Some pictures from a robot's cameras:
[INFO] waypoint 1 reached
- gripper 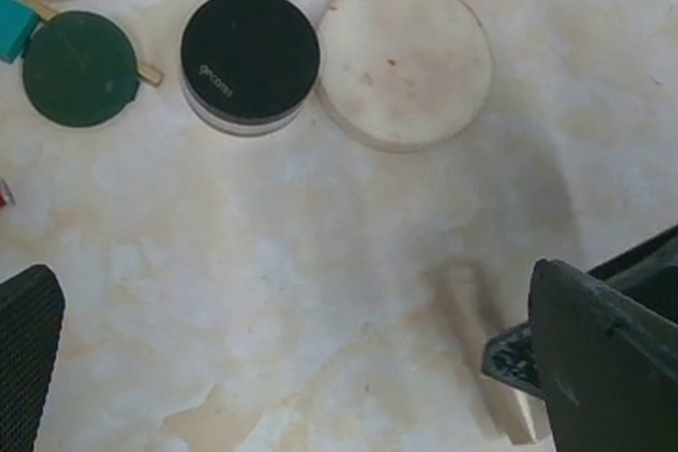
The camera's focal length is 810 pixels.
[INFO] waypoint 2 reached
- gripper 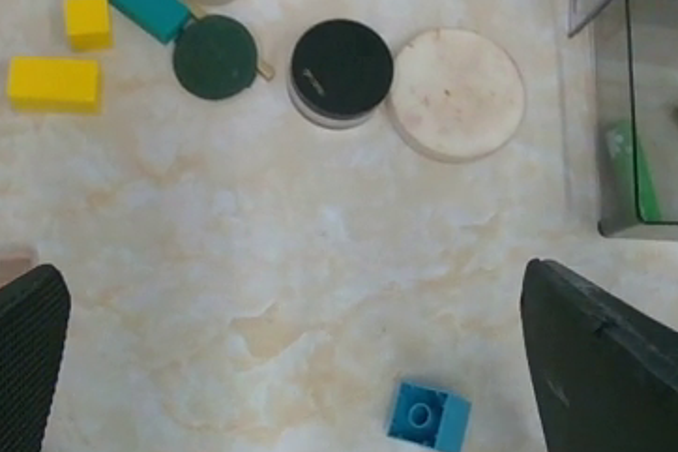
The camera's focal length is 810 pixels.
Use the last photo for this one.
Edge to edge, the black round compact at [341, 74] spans 6.8 cm.
